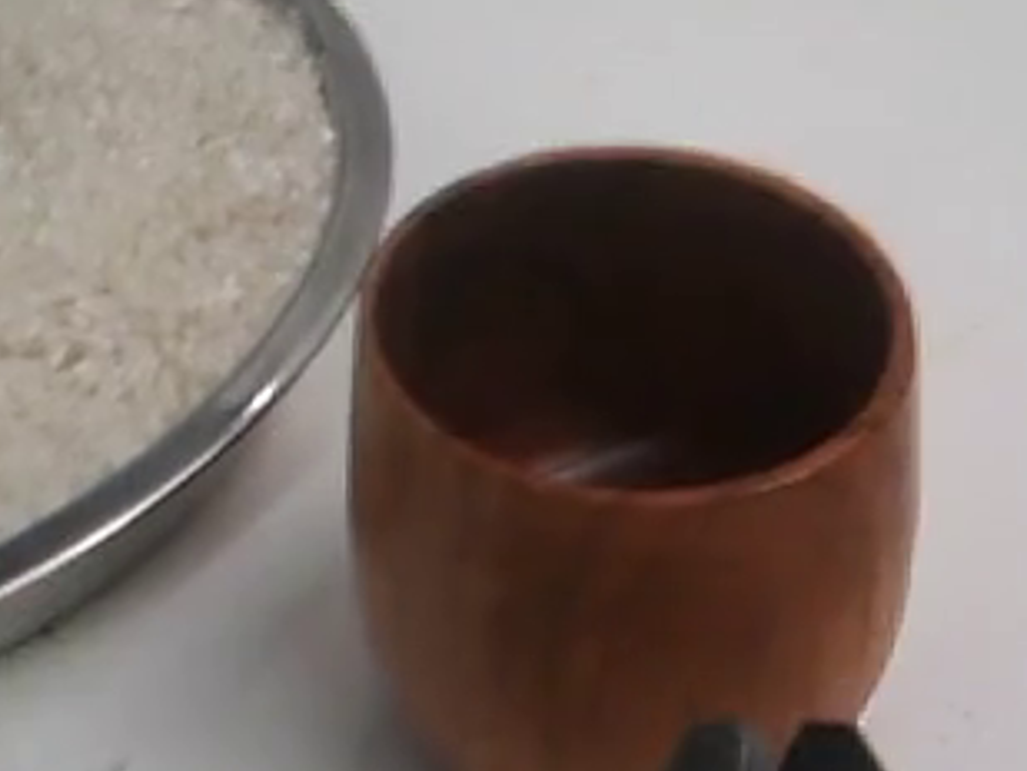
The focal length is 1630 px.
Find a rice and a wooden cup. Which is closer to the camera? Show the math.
Rice: at (8, 144), depth ≈ 27.8 cm
Wooden cup: at (636, 367), depth ≈ 23.8 cm
Compare the depths: 23.8 < 27.8
Closer: wooden cup
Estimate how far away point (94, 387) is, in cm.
24.9
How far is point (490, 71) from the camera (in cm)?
36.2
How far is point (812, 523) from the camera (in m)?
0.18
